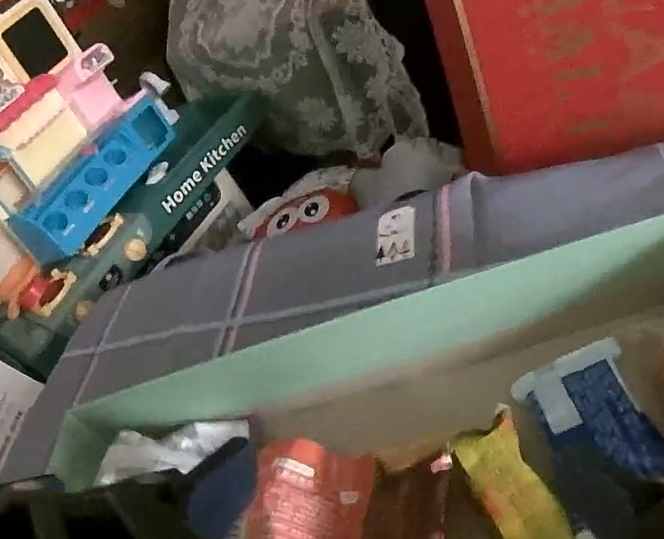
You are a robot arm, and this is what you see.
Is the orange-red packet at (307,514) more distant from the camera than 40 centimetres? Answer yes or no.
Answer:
no
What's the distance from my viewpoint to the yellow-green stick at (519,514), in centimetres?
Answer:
Maybe 18.6 centimetres.
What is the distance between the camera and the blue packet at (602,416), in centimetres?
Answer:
Roughly 20.0 centimetres from the viewpoint.
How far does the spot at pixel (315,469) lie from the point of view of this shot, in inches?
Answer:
Depth: 9.9 inches.
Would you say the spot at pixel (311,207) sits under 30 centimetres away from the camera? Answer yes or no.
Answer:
no
